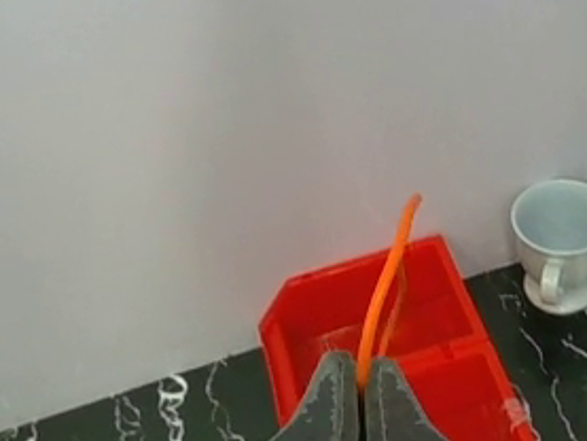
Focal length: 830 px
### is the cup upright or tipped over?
upright

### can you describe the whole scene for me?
a gripper with two grey fingers is holding a bendy orange strip or cord over a red plastic bin. the bin sits on a dark surface with white marble-like veins, against a plain pale wall. a white cup with a handle is off to the right, partly cut off by the edge of the photo.

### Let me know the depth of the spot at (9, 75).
Around 0.538 m.

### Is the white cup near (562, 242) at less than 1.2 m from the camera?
Yes.

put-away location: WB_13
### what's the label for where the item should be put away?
WB_13

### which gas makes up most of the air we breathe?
nitrogen

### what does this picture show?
a gripper holding a thin orange cord-like object above a red bin, with a white cup nearby on a dark marbled surface.

